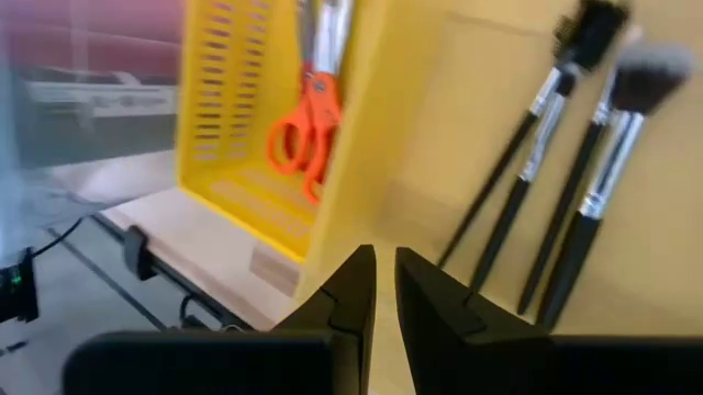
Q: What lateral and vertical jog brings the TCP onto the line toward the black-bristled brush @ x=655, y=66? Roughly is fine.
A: Shift 105 millimeters to the right and 56 millimeters up.
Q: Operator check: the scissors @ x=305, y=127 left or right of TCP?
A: Hmm, left.
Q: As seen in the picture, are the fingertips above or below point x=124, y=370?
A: The fingertips appear above point x=124, y=370 in the picture.
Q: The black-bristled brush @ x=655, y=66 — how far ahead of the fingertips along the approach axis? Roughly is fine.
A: About 49 millimeters.
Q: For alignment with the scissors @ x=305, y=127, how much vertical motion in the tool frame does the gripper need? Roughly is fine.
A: Approximately 21 millimeters up.
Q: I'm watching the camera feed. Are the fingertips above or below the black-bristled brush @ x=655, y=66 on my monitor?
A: In the image, the fingertips are below the black-bristled brush @ x=655, y=66.
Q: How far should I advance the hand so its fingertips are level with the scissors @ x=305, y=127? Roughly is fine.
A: About 120 millimeters, forward only.
